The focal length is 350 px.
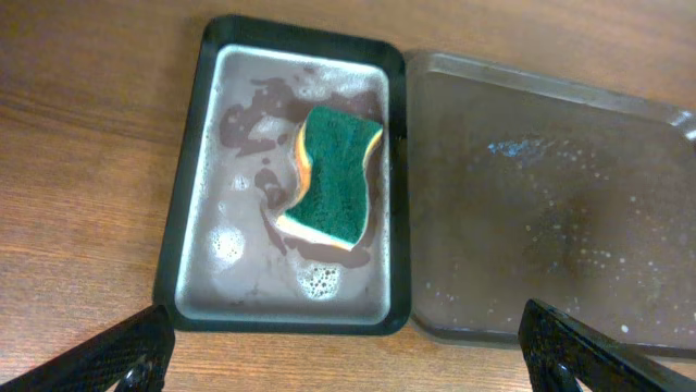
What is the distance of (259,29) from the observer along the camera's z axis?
1.106 ft

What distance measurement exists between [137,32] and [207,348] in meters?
0.300

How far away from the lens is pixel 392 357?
11.66 inches

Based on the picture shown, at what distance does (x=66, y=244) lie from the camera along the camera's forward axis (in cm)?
27.0

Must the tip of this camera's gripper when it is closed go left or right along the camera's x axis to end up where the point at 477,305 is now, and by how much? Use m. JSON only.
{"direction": "right", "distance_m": 0.118}

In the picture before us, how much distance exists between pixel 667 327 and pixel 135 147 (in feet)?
1.779

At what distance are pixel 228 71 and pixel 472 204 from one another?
0.271 meters

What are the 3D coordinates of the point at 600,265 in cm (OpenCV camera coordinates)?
(26.2, 7.1, 36.4)

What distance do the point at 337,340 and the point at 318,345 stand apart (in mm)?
17

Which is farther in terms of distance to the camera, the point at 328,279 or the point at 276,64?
the point at 276,64

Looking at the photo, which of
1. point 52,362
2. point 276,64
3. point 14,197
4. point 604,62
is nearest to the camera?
point 52,362

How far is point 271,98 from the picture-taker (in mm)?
338

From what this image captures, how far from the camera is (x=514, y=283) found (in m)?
0.337

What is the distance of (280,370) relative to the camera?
0.905 feet

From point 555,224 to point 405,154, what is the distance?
181 millimetres

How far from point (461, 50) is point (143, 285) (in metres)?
0.410

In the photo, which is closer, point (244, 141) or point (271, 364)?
point (271, 364)

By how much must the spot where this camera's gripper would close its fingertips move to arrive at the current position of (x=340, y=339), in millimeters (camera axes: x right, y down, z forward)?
(-6, 84, 197)

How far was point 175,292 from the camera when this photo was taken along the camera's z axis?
27.1cm

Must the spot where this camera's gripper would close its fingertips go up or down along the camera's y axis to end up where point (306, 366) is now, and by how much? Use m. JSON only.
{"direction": "down", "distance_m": 0.101}

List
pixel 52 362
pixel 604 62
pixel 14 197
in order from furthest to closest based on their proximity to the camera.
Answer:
pixel 604 62 → pixel 14 197 → pixel 52 362

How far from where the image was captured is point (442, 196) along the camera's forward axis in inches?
13.77

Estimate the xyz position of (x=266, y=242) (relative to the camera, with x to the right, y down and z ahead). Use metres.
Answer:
(-0.070, 0.038, 0.298)

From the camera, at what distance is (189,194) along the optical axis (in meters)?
0.294

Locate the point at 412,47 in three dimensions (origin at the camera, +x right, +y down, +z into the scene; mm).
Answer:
(72, -172, 406)

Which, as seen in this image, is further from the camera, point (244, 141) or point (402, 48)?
point (402, 48)

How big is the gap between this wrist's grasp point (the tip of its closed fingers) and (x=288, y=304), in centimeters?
20.4
